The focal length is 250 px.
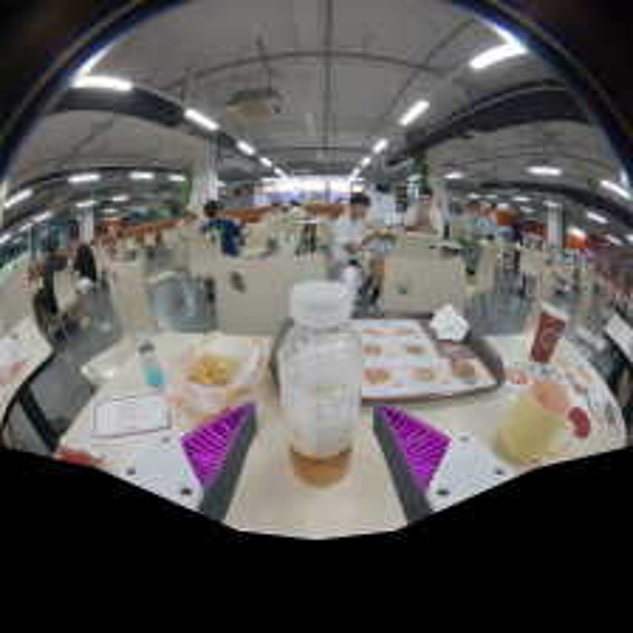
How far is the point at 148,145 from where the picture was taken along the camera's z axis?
12.935 feet

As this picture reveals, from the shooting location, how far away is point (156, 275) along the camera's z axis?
7.690 ft

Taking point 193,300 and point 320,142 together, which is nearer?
point 193,300

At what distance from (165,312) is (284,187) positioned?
5.677m

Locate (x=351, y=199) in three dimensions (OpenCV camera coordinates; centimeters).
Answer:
(35.3, -117.9, 229.4)

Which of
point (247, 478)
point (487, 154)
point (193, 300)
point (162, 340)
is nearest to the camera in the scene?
point (247, 478)

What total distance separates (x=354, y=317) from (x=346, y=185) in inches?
296.48

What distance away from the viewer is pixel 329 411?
168 millimetres

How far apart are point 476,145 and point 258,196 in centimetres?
675.4

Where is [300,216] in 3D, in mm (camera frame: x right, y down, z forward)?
(-376, -2337, 5479)

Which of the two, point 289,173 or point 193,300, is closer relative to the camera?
point 193,300

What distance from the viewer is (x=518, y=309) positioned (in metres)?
2.737

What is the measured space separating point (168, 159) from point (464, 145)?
8699mm

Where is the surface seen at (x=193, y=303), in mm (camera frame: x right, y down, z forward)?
(-1558, -151, 2850)

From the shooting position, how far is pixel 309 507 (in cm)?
19.5

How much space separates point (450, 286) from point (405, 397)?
0.586 m

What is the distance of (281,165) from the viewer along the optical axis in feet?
21.760

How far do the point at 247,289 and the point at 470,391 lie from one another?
0.649 m

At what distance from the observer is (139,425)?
265 millimetres

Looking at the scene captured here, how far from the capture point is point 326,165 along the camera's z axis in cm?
663.3

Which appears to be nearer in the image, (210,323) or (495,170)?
(210,323)

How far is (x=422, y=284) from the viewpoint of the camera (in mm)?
739

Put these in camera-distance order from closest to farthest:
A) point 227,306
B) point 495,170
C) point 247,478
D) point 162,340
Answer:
point 247,478 → point 162,340 → point 227,306 → point 495,170
